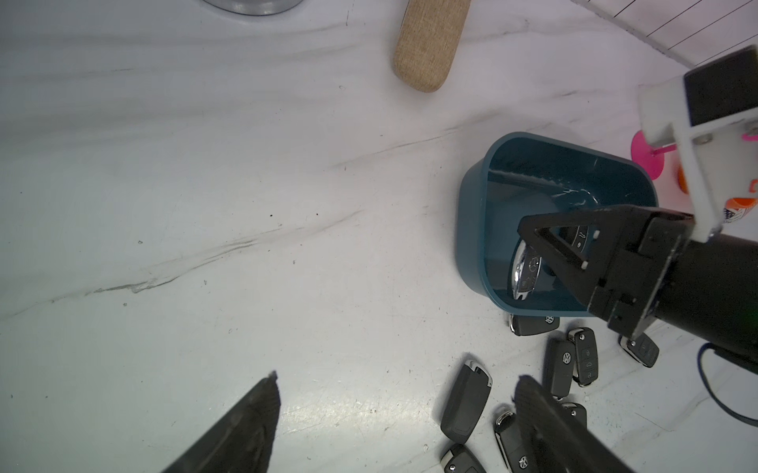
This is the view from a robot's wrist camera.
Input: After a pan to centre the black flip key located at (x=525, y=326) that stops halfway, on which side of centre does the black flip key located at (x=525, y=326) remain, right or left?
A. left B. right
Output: B.
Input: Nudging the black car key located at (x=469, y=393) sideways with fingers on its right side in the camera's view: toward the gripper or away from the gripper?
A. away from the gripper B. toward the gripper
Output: B.
